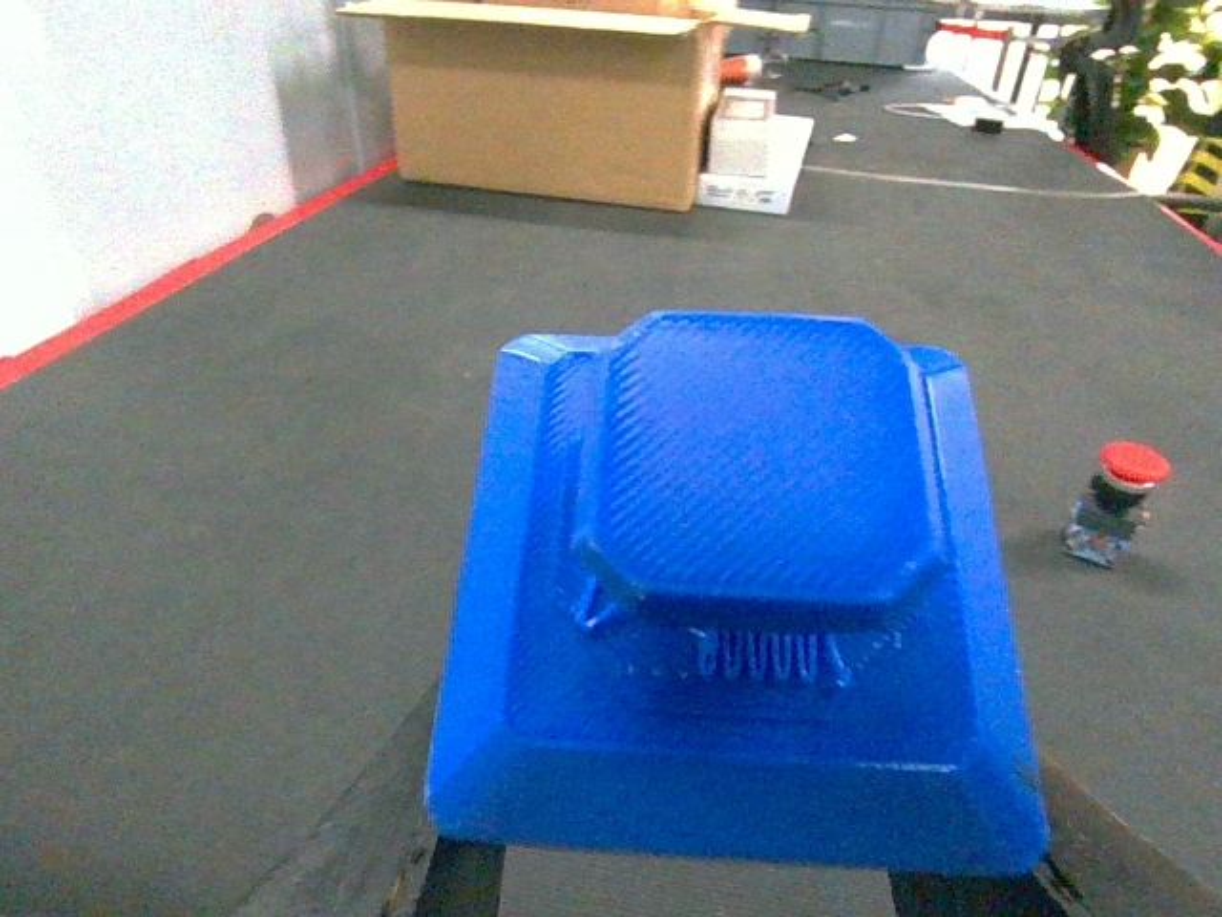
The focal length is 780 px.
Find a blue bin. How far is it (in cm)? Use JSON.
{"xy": [663, 692], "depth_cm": 6.4}
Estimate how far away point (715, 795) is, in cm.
6.4
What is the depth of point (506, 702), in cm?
6.3
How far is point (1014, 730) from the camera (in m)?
0.065
